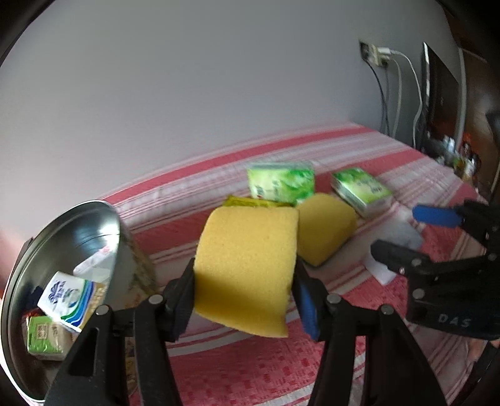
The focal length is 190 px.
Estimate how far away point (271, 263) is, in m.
0.098
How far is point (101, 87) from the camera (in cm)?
23.3
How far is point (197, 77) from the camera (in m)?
0.302
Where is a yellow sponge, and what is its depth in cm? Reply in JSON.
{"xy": [247, 247], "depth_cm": 10.4}
